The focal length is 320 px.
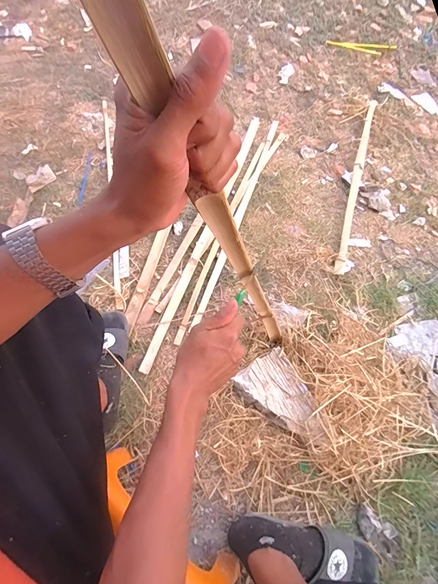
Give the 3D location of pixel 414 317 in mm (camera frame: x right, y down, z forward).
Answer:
(519, 68, 853)

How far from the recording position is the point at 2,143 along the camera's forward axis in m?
1.075

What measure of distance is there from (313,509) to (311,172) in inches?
37.46

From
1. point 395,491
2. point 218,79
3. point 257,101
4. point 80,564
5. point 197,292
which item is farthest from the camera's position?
point 257,101

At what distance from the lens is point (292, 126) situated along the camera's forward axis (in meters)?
1.171

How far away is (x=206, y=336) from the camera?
15.41 inches

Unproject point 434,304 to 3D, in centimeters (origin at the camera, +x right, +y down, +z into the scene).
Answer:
(58.0, 3.3, 86.6)

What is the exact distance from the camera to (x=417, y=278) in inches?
35.67

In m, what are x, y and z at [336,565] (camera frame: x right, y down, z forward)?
(0.200, 0.468, 0.549)

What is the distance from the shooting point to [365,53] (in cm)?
135.7

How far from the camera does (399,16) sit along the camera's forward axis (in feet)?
4.800

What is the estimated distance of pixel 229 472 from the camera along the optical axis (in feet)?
2.138

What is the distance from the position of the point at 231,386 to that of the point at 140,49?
64.2 cm

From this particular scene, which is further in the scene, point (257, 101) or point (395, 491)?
point (257, 101)

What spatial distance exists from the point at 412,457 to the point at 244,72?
139.1 cm

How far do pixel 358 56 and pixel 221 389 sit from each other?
1493 mm

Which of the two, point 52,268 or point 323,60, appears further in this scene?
point 323,60

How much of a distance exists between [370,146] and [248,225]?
0.588m

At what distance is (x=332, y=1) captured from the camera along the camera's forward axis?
1.490 m

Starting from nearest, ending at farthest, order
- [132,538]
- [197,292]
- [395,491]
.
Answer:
1. [132,538]
2. [395,491]
3. [197,292]

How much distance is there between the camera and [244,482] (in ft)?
2.120

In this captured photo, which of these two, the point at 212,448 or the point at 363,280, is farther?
the point at 363,280

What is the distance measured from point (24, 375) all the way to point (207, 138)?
0.937ft
